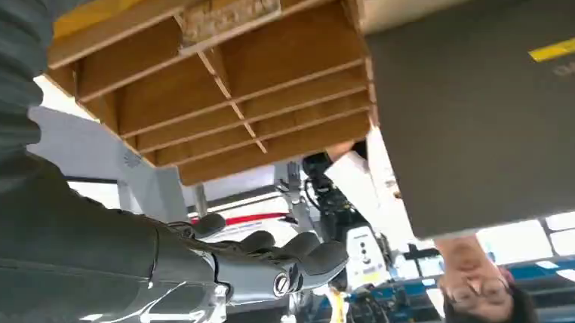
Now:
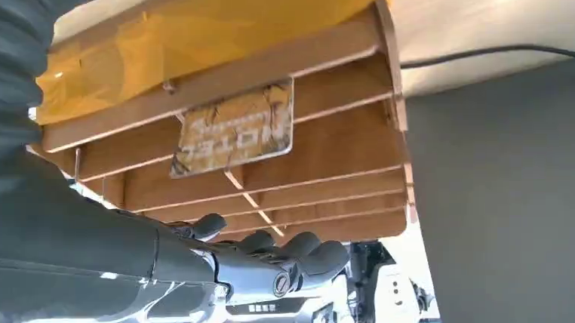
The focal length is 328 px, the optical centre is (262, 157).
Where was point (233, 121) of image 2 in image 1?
[228, 6]
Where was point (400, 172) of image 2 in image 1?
[362, 68]
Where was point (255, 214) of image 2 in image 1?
[240, 127]
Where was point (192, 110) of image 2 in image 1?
[188, 8]
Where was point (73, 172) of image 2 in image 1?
[72, 92]
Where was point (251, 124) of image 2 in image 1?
[244, 5]
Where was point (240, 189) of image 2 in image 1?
[228, 97]
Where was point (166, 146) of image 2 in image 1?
[162, 55]
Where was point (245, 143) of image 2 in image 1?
[243, 16]
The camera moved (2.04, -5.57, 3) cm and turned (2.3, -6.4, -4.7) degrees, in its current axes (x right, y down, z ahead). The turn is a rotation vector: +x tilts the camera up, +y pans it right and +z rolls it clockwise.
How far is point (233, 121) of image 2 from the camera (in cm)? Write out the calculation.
Same point in image 1: (228, 6)
Lens distortion: small
Without the rotation = (228, 6) rotated by (-2.3, 6.4, 4.7) degrees = (277, 21)
Shift in y = 21 - 121 = -100 px
Pixels from centre = 21 - 157 = -136 px
Depth = (focal length · move down - pixels from centre · move ahead) / shift = (328 · (-5.57) - (-136) · 3) / (-100) = (-1826.96 - (-408)) / (-100) = -1418.96 / (-100) = 14.2 cm
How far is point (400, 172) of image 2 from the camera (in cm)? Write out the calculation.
Same point in image 1: (362, 68)
Lens distortion: small
Without the rotation = (362, 68) rotated by (-2.3, 6.4, 4.7) degrees = (409, 89)
Shift in y = 89 - 172 = -83 px
Pixels from centre = 89 - 157 = -68 px
Depth = (focal length · move down - pixels from centre · move ahead) / shift = (328 · (-5.57) - (-68) · 3) / (-83) = (-1826.96 - (-204)) / (-83) = -1622.96 / (-83) = 19.6 cm
